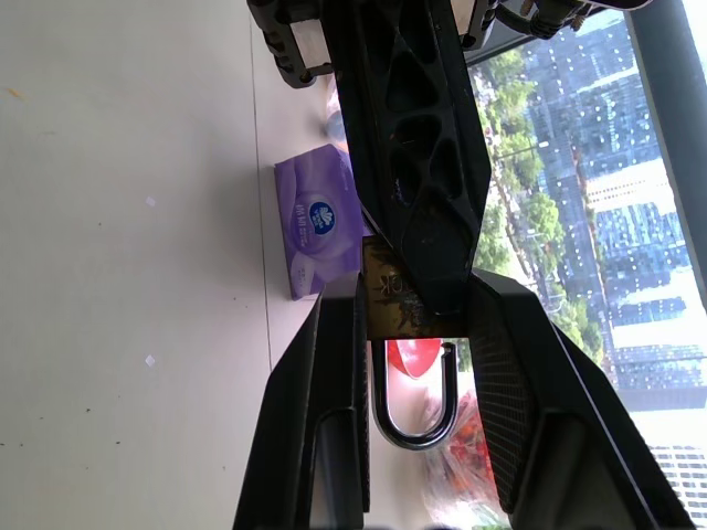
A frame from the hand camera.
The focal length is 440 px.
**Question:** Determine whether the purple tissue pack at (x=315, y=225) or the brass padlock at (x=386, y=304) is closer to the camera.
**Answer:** the brass padlock

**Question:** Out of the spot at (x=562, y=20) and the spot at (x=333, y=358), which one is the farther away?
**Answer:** the spot at (x=562, y=20)

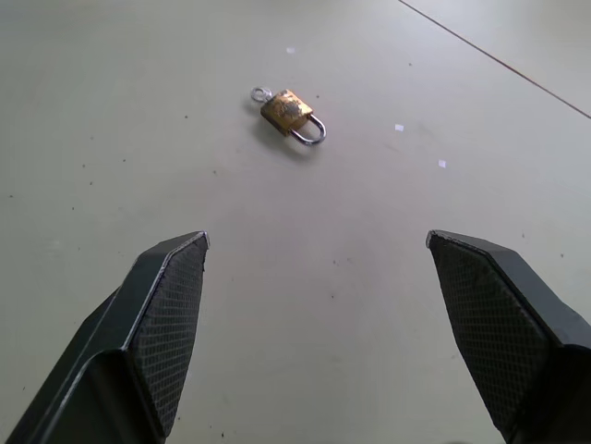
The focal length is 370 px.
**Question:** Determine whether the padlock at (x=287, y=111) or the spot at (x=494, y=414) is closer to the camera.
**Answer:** the spot at (x=494, y=414)

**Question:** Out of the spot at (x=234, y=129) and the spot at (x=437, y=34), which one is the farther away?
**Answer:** the spot at (x=437, y=34)

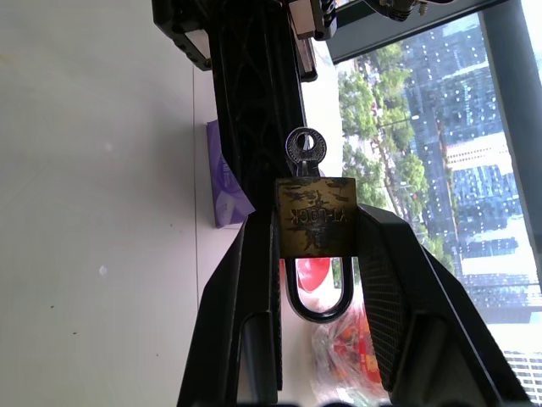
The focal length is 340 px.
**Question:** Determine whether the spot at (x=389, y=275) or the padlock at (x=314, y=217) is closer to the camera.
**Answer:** the spot at (x=389, y=275)

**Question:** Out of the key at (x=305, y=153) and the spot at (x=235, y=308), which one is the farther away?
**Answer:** the key at (x=305, y=153)

